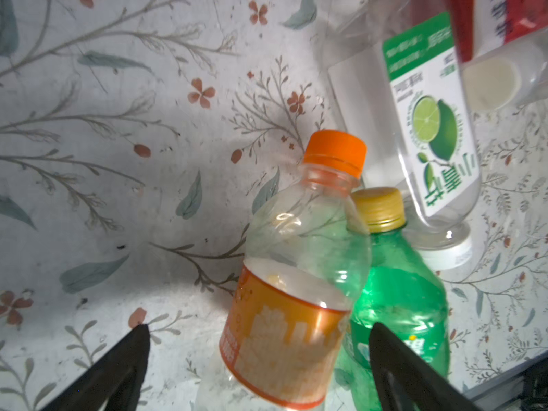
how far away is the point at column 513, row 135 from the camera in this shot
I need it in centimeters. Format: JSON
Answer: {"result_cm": 24.3}
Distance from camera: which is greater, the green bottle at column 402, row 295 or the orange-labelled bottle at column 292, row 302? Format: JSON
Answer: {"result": "green bottle"}
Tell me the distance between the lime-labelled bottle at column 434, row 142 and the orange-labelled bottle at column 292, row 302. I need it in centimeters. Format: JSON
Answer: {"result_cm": 11.9}
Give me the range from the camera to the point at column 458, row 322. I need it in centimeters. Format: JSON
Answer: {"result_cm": 24.3}
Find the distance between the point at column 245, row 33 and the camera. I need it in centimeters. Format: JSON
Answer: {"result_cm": 12.9}
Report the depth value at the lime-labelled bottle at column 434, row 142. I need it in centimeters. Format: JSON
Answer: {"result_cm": 13.9}
